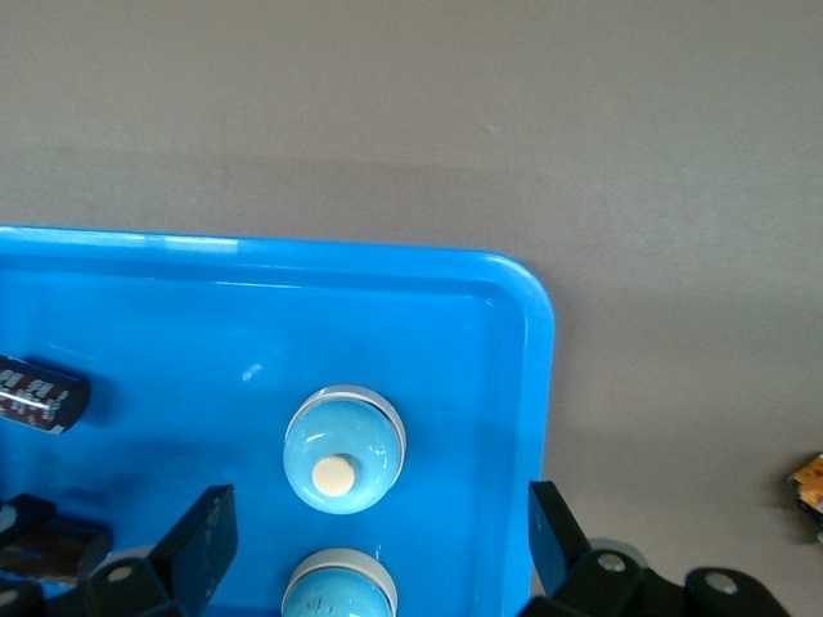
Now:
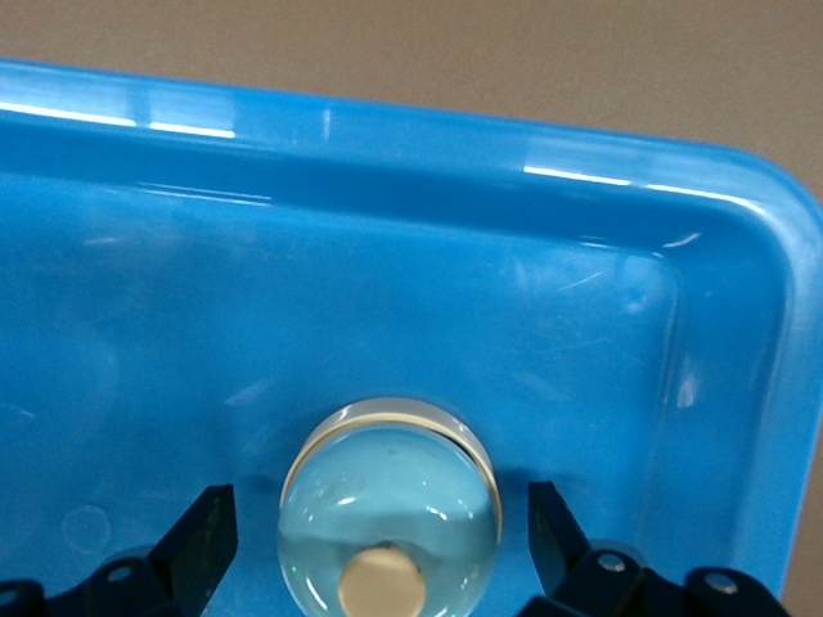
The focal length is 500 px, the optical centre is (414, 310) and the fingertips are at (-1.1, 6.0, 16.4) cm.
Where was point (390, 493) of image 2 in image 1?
[339, 432]
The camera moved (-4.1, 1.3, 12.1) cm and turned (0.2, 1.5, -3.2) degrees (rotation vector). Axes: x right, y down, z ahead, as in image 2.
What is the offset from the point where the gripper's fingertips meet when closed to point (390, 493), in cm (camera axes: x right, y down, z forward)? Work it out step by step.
Same point in image 1: (339, 432)
Lens distortion: small
With the camera's turn undone = (339, 432) rotated by (-0.2, -1.5, 3.2) degrees = (319, 430)
Shift in x = 319 − 390 = -71 px
Pixels from centre = 319 − 414 = -95 px
Depth = (focal length × move right − pixels from centre × move ahead) ÷ shift = (500 × (-4.1) − (-95) × 12.1) ÷ (-71) = (-2050 − (-1149.5)) ÷ (-71) = -900.5 ÷ (-71) = 12.7 cm
Right of the camera = (x − centre x) × depth ÷ focal length = (390 − 414) × 12.7 ÷ 500 = -0.6 cm
Down from the camera = (y − centre y) × depth ÷ focal length = (493 − 310) × 12.7 ÷ 500 = 4.6 cm
Offset = (right, down, depth) − fingertips = (-0.6, 4.6, 12.7) − (-1.1, 6.0, 16.4) = (0.5, -1.4, -3.7) cm
Between the fingers? maybe
